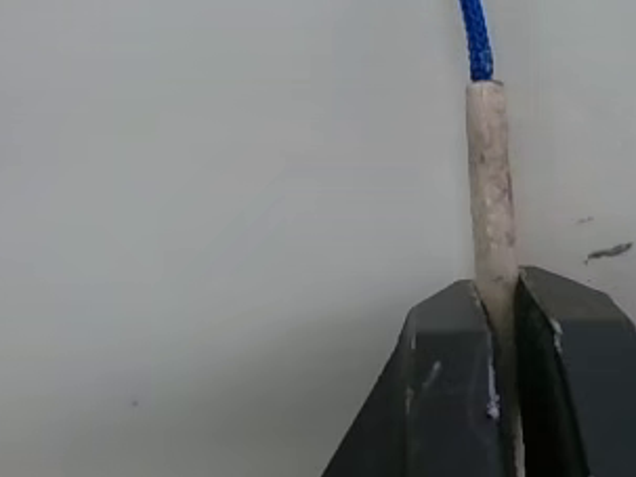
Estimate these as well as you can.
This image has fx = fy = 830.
How far off is the spot at (13, 127) from whoever took this picture?
A: 0.115 m B: 0.077 m
A
How far is the spot at (101, 297) to the spot at (603, 410)?
A: 0.066 m B: 0.145 m
A
For this image, determine the depth of the spot at (634, 234).
A: 0.024 m B: 0.102 m C: 0.210 m D: 0.049 m
B
From this vantage point, how far off is the spot at (43, 280)?
A: 0.169 m B: 0.110 m
B
camera to the spot at (603, 410) longer than camera to the spot at (101, 297)?
A: No B: Yes
A
If I'm looking through this camera, how far away is the spot at (542, 232)?
A: 0.177 m B: 0.102 m C: 0.307 m D: 0.059 m
B
Has the spot at (131, 93) got more than 0.05 m of space between it and the camera?
A: No B: Yes
B
